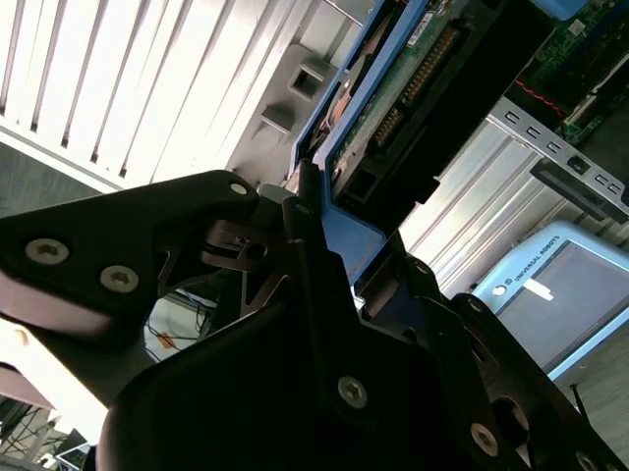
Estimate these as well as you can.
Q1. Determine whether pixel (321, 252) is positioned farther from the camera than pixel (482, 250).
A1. No

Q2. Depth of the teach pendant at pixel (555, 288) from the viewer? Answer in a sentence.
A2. The teach pendant at pixel (555, 288) lies at roughly 54.5 cm from the camera.

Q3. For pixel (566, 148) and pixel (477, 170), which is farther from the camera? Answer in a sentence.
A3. When pixel (566, 148) and pixel (477, 170) are compared by camera distance, the farther is pixel (477, 170).

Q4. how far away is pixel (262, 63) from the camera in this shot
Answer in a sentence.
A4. Pixel (262, 63) appears at a camera distance of 44.2 cm.

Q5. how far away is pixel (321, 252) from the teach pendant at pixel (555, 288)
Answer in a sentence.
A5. The vector from the teach pendant at pixel (555, 288) to pixel (321, 252) has a length of 56.9 cm.

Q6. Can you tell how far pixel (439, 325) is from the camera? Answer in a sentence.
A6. The camera is separated from pixel (439, 325) by 9.5 cm.

